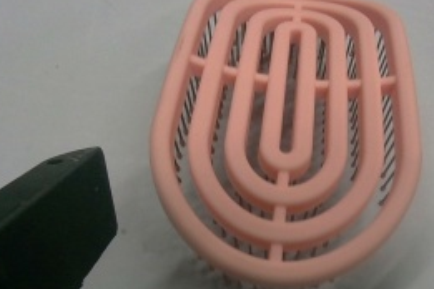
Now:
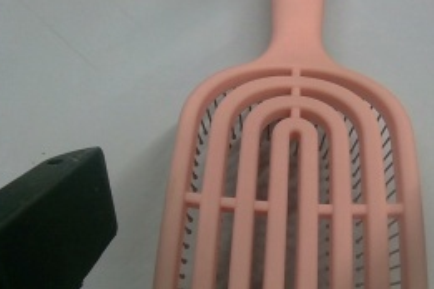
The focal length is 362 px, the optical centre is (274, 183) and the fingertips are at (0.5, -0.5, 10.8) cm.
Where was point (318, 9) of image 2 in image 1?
out of view
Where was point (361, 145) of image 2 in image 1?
[358, 44]
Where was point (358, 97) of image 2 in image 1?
[358, 12]
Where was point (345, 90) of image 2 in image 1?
[345, 7]
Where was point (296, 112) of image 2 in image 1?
[298, 18]
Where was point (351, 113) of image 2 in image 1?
[350, 23]
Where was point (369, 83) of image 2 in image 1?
[370, 3]
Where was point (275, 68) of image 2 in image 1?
out of view
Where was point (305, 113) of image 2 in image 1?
[306, 20]
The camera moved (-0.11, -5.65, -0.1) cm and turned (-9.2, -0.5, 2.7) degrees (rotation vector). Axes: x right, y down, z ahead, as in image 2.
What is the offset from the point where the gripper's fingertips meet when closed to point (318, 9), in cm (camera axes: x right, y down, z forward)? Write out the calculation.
Match in image 1: out of view, so can't triangulate
Depth by eye ≈ 14.7 cm
Right of the camera = (x − centre x) × depth / focal length = (318 − 274) × 14.7 / 362 = 1.8 cm
Down from the camera = (y − centre y) × depth / focal length = (9 − 183) × 14.7 / 362 = -7.1 cm
From the fingertips = (right, down, depth) − fingertips = (1.8, -7.1, 14.7) − (0.5, -0.5, 10.8) = (1.3, -6.6, 3.9) cm
Between the fingers? no
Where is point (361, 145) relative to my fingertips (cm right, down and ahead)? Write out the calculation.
Match in image 1: (358, 44)
Lens distortion: small
Without the rotation = (358, 44) rotated by (9.2, 0.5, -2.7) degrees = (360, -32)
Disparity in y = -32 − 145 = -177 px
Pixels from centre = -32 − 183 = -215 px
Depth = (focal length × move down − pixels from centre × move ahead) / disparity = (362 × (-5.65) − (-215) × (-0.1)) / (-177) = (-2045.3 − 21.5) / (-177) = -2066.8 / (-177) = 11.7 cm
Right of the camera = (x − centre x) × depth / focal length = (361 − 274) × 11.7 / 362 = 2.8 cm
Down from the camera = (y − centre y) × depth / focal length = (145 − 183) × 11.7 / 362 = -1.2 cm
From the fingertips = (right, down, depth) − fingertips = (2.8, -1.2, 11.7) − (0.5, -0.5, 10.8) = (2.3, -0.7, 0.9) cm
Between the fingers? maybe
